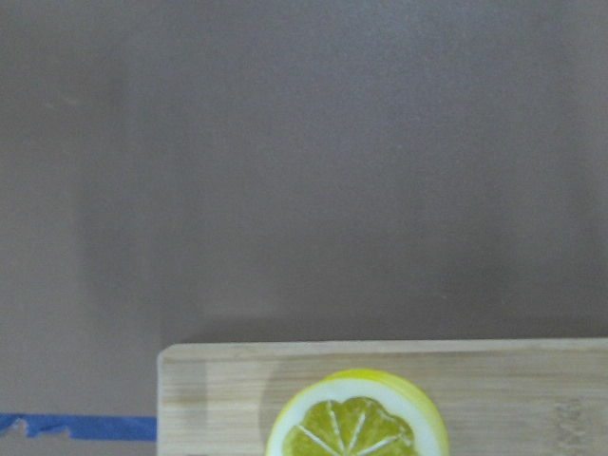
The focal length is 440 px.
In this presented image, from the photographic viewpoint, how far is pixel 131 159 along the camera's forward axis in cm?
19.8

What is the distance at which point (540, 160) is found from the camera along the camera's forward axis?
189 mm

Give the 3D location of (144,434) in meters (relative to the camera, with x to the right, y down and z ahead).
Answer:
(-0.069, 0.090, 0.189)

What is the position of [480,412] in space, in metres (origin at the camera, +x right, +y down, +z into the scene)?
(0.066, 0.071, 0.166)

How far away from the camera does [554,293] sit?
0.185m

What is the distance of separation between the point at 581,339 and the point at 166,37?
8.54 inches

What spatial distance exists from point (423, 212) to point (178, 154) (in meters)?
0.111

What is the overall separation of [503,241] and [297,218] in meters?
0.089

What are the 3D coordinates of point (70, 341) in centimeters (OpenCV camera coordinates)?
(-10.3, 5.1, 19.4)

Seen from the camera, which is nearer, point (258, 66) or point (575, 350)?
point (575, 350)

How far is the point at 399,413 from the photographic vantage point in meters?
0.147

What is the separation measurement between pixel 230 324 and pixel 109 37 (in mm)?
143

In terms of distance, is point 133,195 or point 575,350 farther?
point 133,195

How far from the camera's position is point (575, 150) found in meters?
0.188

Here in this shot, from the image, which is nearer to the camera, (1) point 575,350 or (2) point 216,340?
(1) point 575,350

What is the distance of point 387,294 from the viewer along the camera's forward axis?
18.8 cm

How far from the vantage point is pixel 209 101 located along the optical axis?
0.650ft

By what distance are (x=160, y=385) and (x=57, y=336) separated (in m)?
0.058

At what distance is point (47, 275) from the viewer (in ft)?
0.644

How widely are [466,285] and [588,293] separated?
5.0 cm

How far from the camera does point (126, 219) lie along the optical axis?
19.6cm
